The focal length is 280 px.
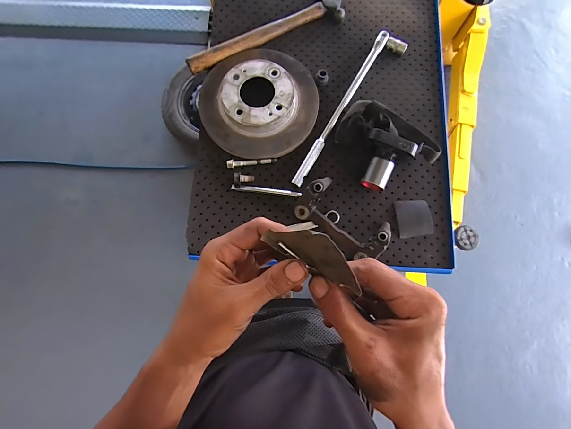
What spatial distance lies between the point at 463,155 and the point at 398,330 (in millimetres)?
1555

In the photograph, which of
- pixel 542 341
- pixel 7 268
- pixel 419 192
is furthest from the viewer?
pixel 7 268

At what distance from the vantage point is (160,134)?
162.4 centimetres

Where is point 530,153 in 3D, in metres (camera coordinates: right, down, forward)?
(1.474, -0.368, 1.659)

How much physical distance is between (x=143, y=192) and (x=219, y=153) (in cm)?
125.4

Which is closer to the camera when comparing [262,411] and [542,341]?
[262,411]

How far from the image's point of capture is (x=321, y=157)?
1.736 ft

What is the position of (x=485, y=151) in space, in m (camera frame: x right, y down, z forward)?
(1.177, -0.368, 1.629)

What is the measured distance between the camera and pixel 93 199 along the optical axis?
1.537 metres

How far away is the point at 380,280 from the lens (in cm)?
21.0

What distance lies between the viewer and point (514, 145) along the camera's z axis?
5.419ft

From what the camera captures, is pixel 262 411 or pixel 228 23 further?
pixel 228 23

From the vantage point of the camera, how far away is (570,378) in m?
1.371

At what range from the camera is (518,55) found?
177.8cm

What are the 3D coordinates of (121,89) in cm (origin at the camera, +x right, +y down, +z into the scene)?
(-96.9, -73.9, 169.6)

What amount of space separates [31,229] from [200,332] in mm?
1792

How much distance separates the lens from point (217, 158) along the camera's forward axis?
0.539 m

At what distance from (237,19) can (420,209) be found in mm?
533

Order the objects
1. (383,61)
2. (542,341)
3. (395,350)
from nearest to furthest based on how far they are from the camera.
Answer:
(395,350)
(383,61)
(542,341)

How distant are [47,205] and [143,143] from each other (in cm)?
57.8

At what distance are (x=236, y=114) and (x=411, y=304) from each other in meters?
0.438

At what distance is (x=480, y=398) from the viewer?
1.359 m

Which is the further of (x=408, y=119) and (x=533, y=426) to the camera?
(x=533, y=426)
